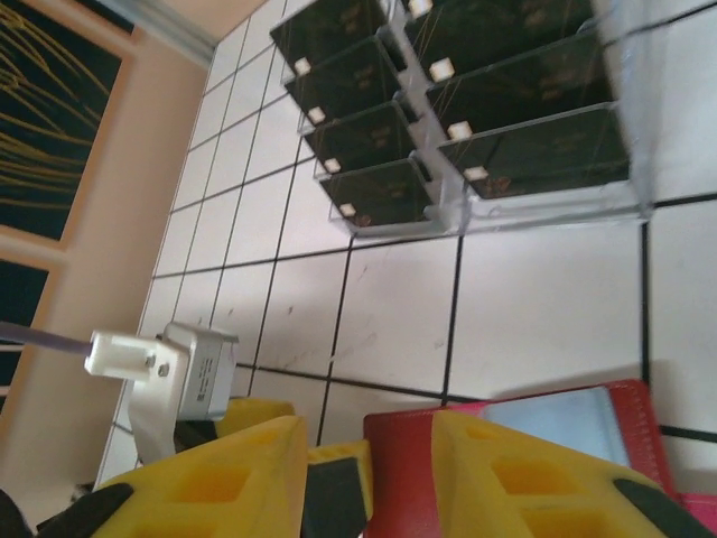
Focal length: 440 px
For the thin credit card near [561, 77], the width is 30 millimeters.
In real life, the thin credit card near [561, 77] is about 82 millimeters long.
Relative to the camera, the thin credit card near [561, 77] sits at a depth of 189 millimeters.
